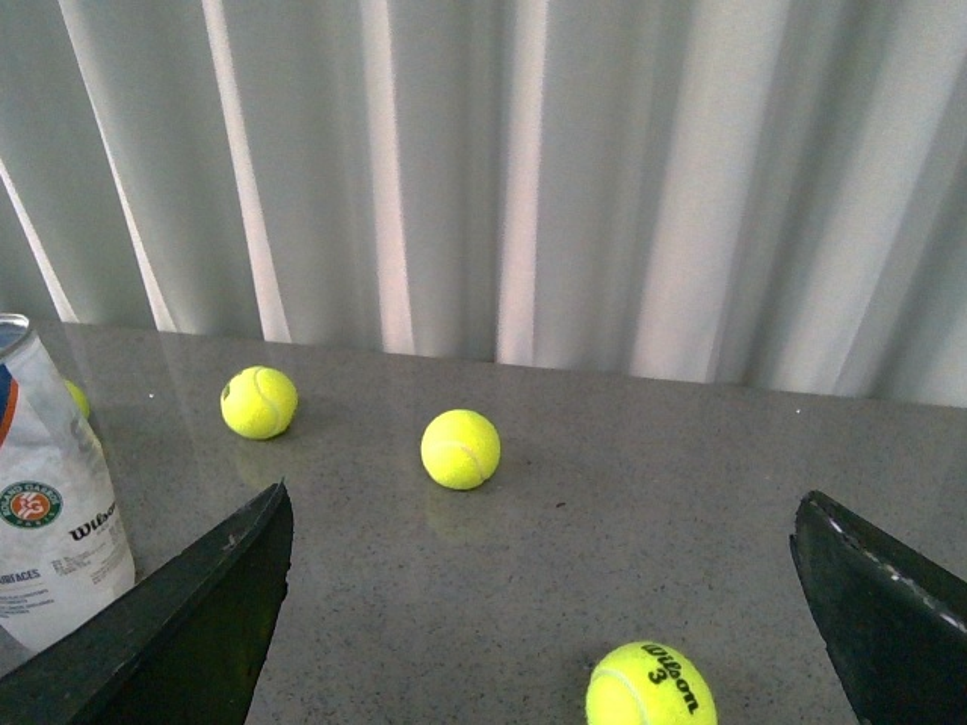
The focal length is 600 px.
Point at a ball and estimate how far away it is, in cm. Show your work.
Pixel: (650, 686)
Edge pixels: (590, 682), (706, 682)
Span in the image = 706 - 590 = 116 px
Actual span ≈ 5.9 cm
Depth = focal length × actual span / span in the image = 600 × 5.9 / 116 = 30.5 cm
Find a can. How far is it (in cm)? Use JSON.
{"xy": [53, 508], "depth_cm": 31.2}
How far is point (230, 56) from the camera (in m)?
0.559
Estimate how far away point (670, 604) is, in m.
0.421
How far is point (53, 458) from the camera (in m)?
0.303
